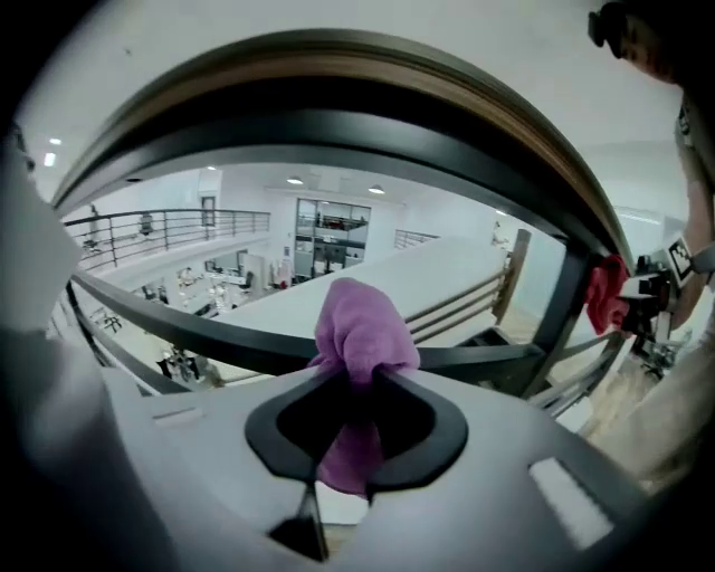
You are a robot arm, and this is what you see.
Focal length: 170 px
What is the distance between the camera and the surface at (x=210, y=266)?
Its depth is about 7292 mm.
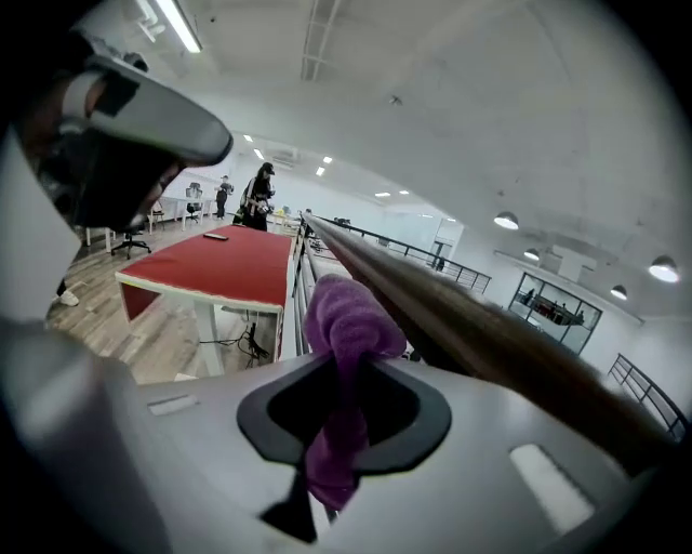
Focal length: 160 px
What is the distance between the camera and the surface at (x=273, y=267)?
Its depth is about 673 mm.
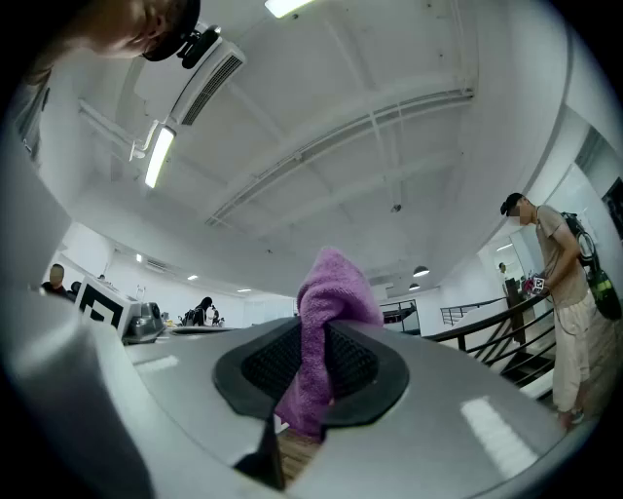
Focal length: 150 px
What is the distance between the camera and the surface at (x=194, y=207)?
Its depth is about 2521 mm.
